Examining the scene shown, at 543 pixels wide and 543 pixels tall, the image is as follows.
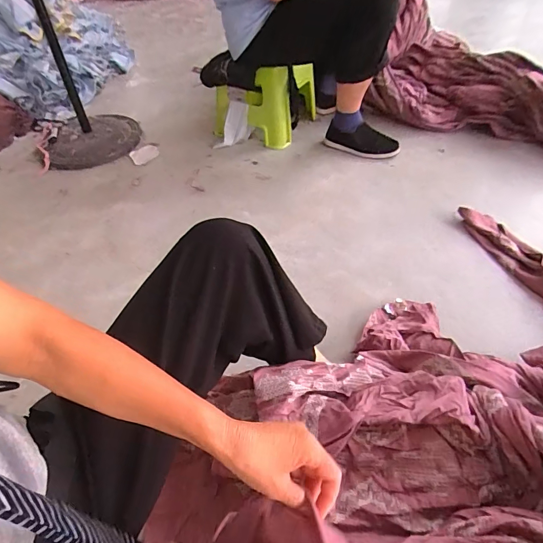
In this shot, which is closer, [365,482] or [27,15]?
[365,482]

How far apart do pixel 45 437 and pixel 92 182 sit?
1154 millimetres

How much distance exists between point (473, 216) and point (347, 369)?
2.275 ft

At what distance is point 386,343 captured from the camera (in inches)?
29.99

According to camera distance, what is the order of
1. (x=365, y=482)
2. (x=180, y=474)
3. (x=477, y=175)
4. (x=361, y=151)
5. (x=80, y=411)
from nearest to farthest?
(x=80, y=411), (x=365, y=482), (x=180, y=474), (x=477, y=175), (x=361, y=151)

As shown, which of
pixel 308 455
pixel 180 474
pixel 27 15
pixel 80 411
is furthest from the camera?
pixel 27 15

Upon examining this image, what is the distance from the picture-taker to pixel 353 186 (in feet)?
4.127

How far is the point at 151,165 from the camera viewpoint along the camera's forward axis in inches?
54.11

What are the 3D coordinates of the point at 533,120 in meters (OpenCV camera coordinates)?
(0.814, -0.469, 1.327)

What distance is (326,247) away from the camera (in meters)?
1.051

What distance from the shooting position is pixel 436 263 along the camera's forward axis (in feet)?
3.291

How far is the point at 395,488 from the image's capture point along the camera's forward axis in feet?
1.681

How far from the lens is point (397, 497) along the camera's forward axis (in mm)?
506

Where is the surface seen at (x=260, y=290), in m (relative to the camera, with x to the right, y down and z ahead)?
(-0.016, 0.026, 0.478)

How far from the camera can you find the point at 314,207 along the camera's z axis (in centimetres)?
116.4

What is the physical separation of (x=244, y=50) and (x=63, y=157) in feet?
2.461

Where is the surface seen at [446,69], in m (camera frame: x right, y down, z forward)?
(0.609, -0.710, 1.482)

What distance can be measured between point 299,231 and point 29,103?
4.388 ft

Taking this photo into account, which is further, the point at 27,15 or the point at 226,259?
the point at 27,15

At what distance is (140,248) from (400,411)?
0.788m

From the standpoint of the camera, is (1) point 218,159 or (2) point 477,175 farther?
(1) point 218,159

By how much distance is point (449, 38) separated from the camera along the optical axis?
1.701 m

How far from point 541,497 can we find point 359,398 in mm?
239
